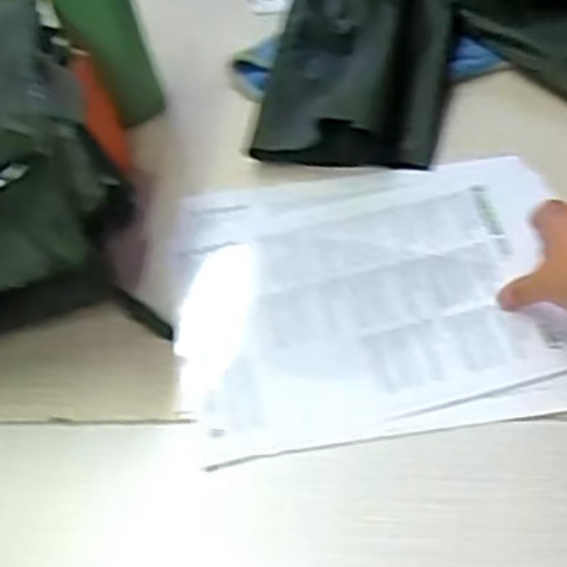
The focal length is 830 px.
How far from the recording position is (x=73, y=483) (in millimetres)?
563

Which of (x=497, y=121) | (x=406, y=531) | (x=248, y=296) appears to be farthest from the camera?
(x=497, y=121)

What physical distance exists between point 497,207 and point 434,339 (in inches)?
5.76

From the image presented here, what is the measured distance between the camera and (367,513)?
0.512 m

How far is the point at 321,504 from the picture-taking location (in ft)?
1.710

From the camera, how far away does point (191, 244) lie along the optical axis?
677 mm

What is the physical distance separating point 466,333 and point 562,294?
87mm

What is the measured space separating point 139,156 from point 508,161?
322 millimetres

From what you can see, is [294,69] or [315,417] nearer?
[315,417]

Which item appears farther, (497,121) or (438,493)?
(497,121)

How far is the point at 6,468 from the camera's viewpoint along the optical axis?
57.7 centimetres

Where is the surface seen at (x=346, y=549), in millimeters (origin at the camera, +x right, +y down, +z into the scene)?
(39, 162, 500)

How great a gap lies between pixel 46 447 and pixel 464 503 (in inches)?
11.06

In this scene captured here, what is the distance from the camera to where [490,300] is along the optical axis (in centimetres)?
60.9

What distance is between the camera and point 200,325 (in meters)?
0.621

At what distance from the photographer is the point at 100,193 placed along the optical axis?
557mm

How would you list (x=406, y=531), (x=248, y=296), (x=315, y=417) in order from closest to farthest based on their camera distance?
(x=406, y=531) → (x=315, y=417) → (x=248, y=296)

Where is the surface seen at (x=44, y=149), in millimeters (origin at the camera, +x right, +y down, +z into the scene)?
(-146, -84, 549)

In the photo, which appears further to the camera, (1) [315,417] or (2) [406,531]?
(1) [315,417]

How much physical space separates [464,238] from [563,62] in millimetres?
252

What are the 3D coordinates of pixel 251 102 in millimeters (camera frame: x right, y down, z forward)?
(-27, -170, 800)

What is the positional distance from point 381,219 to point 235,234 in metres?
0.117

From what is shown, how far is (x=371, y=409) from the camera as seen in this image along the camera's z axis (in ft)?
1.855
